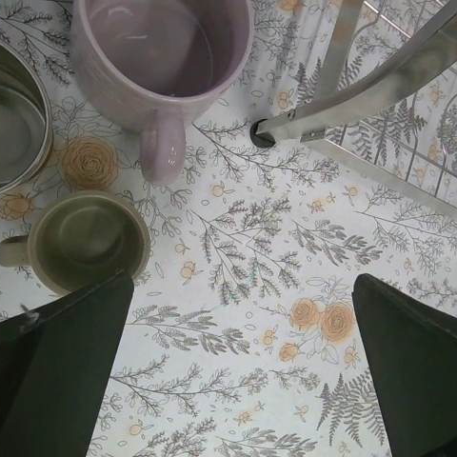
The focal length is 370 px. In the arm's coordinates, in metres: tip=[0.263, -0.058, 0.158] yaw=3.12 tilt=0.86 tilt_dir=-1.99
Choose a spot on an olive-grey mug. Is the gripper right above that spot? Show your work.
Olive-grey mug: at (89, 235)
Going straight down, the gripper lands at: (161, 239)
Gap right in the image ≈ -0.051 m
Gap up in the image ≈ 0.006 m
Image right, in the arm's axes = (cos(yaw), sin(yaw)) = (cos(3.12), sin(3.12)) = (-1.000, 0.022)
Image up, in the arm's axes = (-sin(yaw), cos(yaw)) = (-0.022, -1.000)
Move = gap right × image right + gap up × image up = -0.051 × (-1.000, 0.022) + 0.006 × (-0.022, -1.000) = (0.051, -0.007) m
Target = tip + move = (0.263, -0.058) + (0.051, -0.007) = (0.314, -0.065) m
Distance to move = √(0.051² + (-0.007)²) = 0.051 m
Lined up (within 0.02 m)? 0.051 ≥ 0.02, so no
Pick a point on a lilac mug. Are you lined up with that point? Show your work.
Lilac mug: at (154, 61)
Going straight down, the gripper lands at: (161, 239)
Gap right in the image ≈ -0.004 m
Gap up in the image ≈ 0.130 m
Image right, in the arm's axes = (cos(yaw), sin(yaw)) = (cos(3.12), sin(3.12)) = (-1.000, 0.022)
Image up, in the arm's axes = (-sin(yaw), cos(yaw)) = (-0.022, -1.000)
Move = gap right × image right + gap up × image up = -0.004 × (-1.000, 0.022) + 0.130 × (-0.022, -1.000) = (0.001, -0.130) m
Target = tip + move = (0.263, -0.058) + (0.001, -0.130) = (0.264, -0.188) m
Distance to move = √(0.001² + (-0.130)²) = 0.130 m
Lined up (within 0.02 m)? 0.130 ≥ 0.02, so no
